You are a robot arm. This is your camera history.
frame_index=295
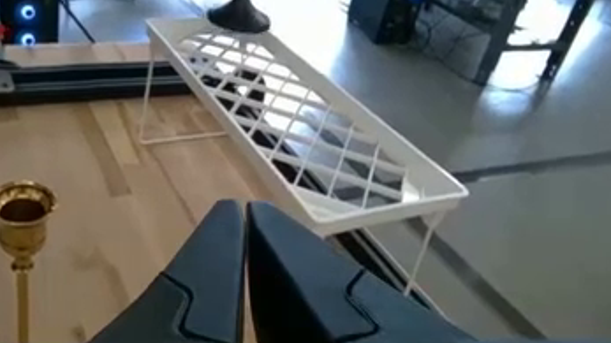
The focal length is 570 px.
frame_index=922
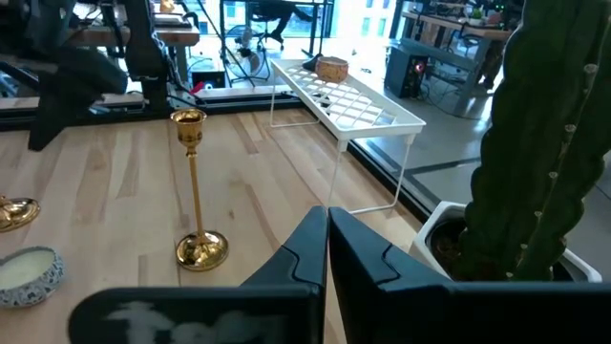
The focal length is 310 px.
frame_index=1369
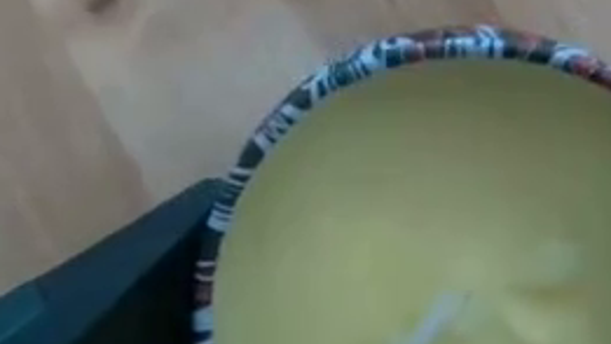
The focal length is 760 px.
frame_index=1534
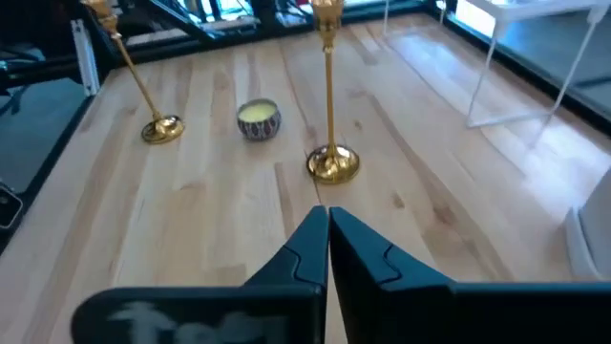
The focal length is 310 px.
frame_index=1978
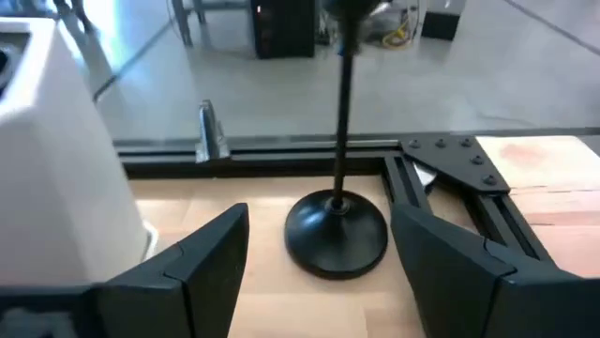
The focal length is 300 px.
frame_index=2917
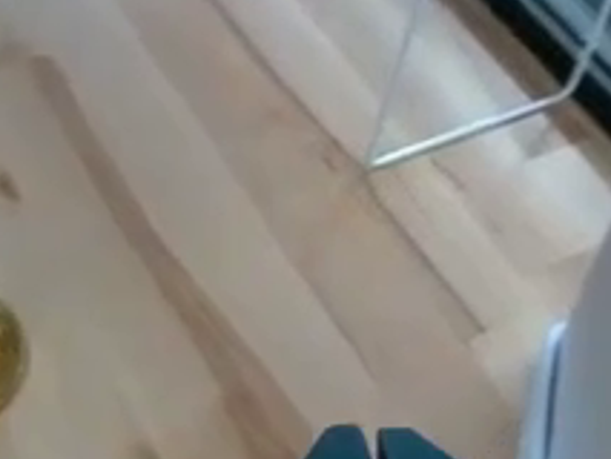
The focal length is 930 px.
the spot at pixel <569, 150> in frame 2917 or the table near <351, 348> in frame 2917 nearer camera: table near <351, 348> in frame 2917
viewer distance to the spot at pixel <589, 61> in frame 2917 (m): 0.47
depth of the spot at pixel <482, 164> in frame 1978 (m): 0.22
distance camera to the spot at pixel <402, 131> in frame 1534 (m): 0.42
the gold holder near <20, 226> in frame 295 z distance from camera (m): 0.25
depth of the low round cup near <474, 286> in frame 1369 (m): 0.09
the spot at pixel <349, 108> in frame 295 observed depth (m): 0.53
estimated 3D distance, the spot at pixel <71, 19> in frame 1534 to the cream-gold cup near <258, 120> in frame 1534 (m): 0.48
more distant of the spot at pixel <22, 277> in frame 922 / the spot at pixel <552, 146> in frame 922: spot at pixel <22, 277> in frame 922
